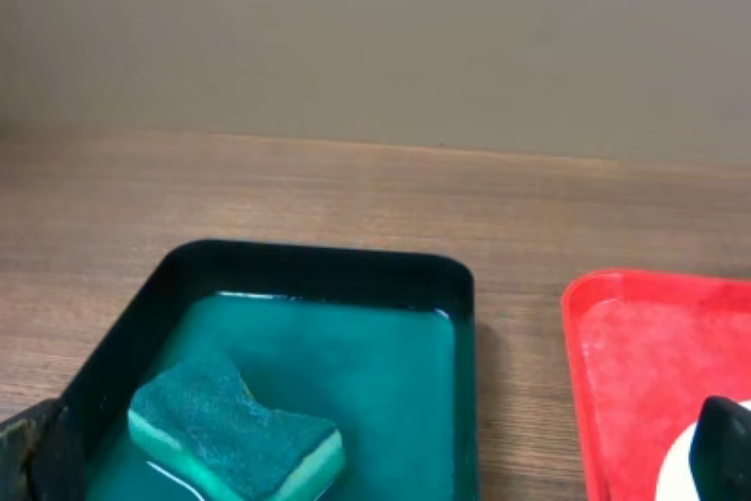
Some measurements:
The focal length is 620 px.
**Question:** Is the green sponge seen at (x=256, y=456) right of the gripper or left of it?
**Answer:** left

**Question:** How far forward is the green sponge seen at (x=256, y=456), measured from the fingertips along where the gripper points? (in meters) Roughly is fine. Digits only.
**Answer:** 0.11

